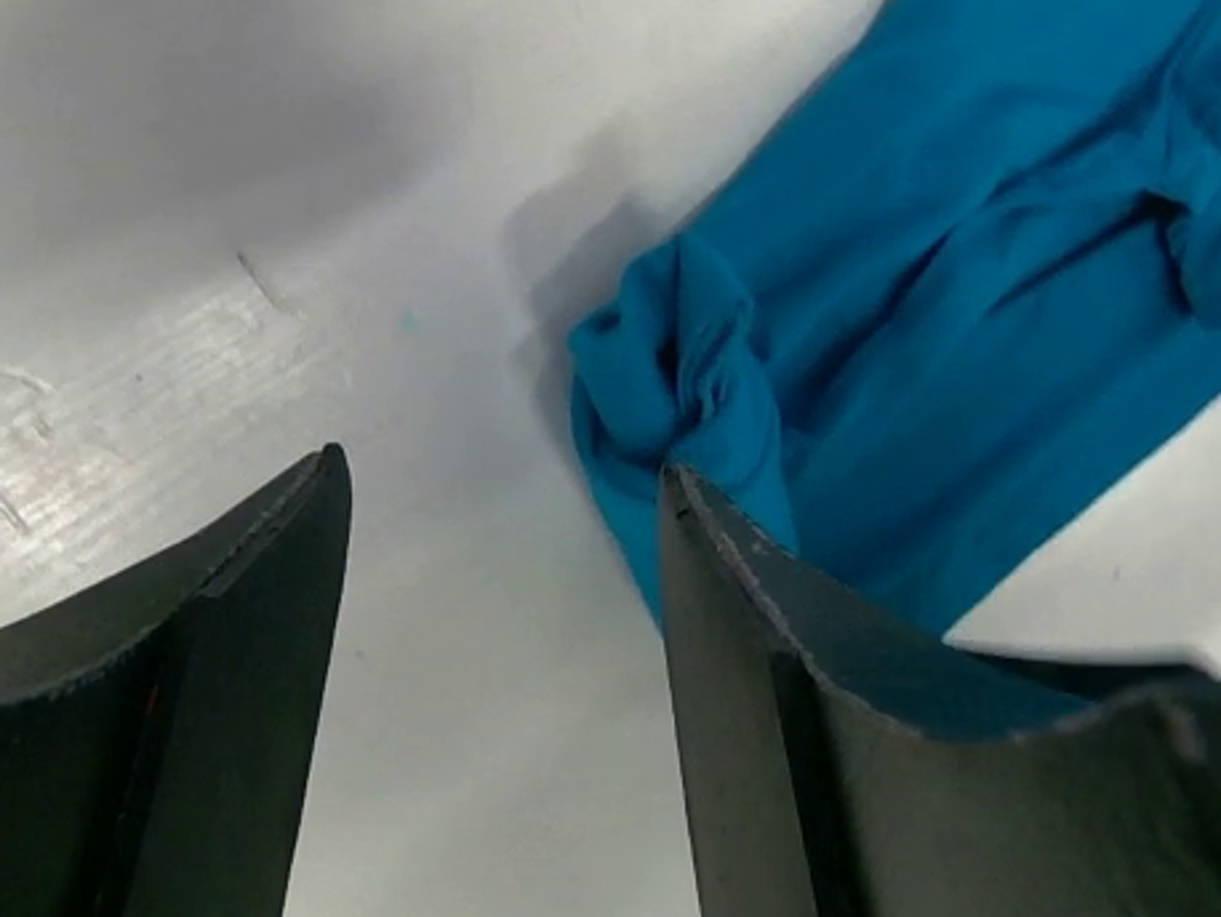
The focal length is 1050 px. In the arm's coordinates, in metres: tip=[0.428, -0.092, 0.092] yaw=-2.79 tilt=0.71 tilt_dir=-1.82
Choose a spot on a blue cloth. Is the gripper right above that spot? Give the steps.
Blue cloth: at (1099, 153)
Where the gripper would land: (351, 333)
Offset right in the picture ≈ 0.207 m
Offset up in the picture ≈ 0.031 m
Picture right, in the arm's axes = (cos(yaw), sin(yaw)) = (cos(-2.79), sin(-2.79)) = (-0.939, -0.344)
Picture up, in the arm's axes = (-sin(yaw), cos(yaw)) = (0.344, -0.939)
Move = offset right * picture right + offset up * picture up = 0.207 * (-0.939, -0.344) + 0.031 * (0.344, -0.939) = (-0.184, -0.100) m
Goal = tip + move = (0.428, -0.092) + (-0.184, -0.100) = (0.244, -0.192) m
Length of the move = sqrt((-0.184)^2 + (-0.100)^2) = 0.209 m
Lined up (within 0.02 m)? 0.209 >= 0.02, so no
